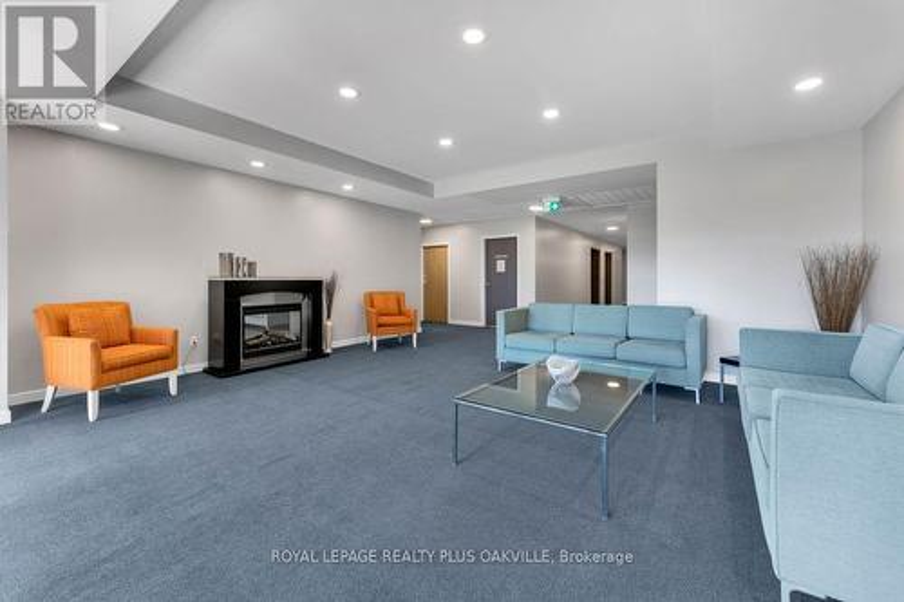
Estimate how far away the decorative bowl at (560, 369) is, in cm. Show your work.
Edges: (546, 369), (580, 369)
Actual span: about 23.1 cm
Span in pixels = 580 - 546 = 34 px
Focal length: about 380 px
Depth = focal length * actual span / span in pixels = 380 * 23.1 / 34 = 258.2 cm
